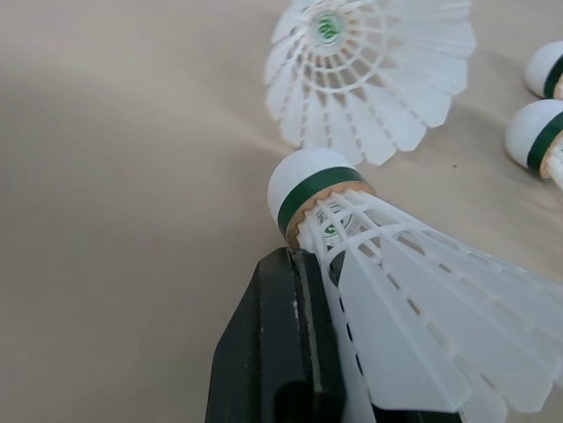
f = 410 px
Q1. I need the actual distance from pixel (478,197) to pixel (348,7), not the on-screen one.
Options: 162 mm | 86 mm | 572 mm | 305 mm
A1. 86 mm

Q2. Which of pixel (272,96) and pixel (88,92) is at the front, depth-wise?
Options: pixel (88,92) | pixel (272,96)
A2. pixel (88,92)

Q3. How far does pixel (310,60) sit from pixel (92,110)?
Options: 84 mm | 175 mm
A3. 84 mm

Q4. Is pixel (457,248) nearer the camera than pixel (348,7), or is it the reverse?
Options: pixel (457,248) | pixel (348,7)
A4. pixel (457,248)

Q5. Please report the distance between the lens and pixel (310,60).
Options: 71 mm | 107 mm | 47 mm | 160 mm
A5. 160 mm

Q6. What depth would a depth sensor at the camera report for pixel (92,110)?
Options: 85 mm | 121 mm
A6. 121 mm

Q7. What depth does the camera see pixel (478,197) at?
Options: 256 mm | 142 mm
A7. 142 mm

Q8. dist pixel (457,248) to pixel (88,92)?
Options: 116 mm | 57 mm
A8. 116 mm

